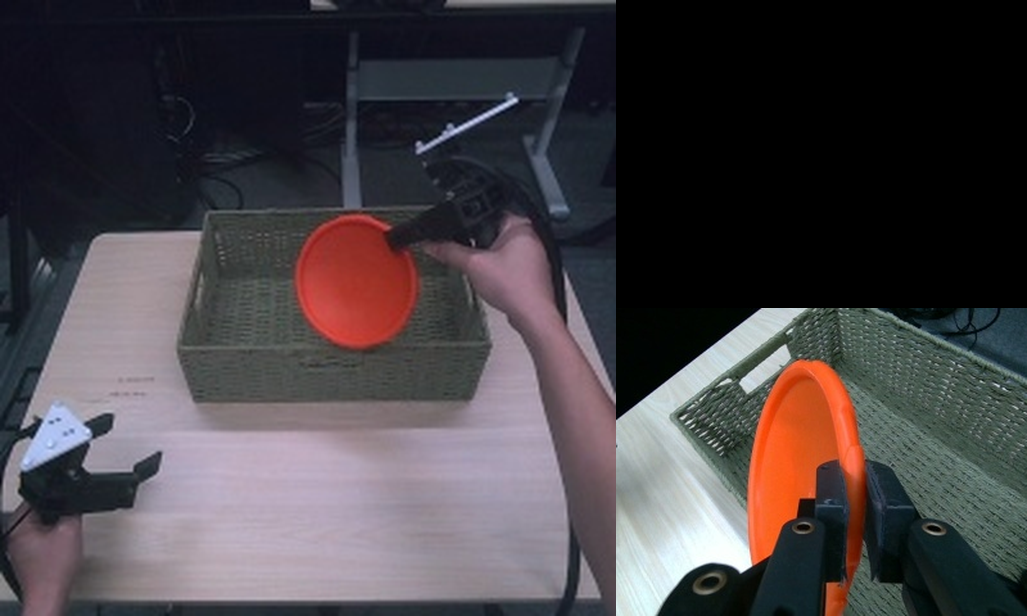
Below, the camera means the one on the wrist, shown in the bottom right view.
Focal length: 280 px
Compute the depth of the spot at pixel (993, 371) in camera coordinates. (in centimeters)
26.3 cm

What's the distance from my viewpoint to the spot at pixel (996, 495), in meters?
0.318 m

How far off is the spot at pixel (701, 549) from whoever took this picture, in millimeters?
367 mm

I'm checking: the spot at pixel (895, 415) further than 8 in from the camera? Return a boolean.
true

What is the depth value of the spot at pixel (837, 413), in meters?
0.098 m

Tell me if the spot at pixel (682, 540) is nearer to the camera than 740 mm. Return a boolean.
true

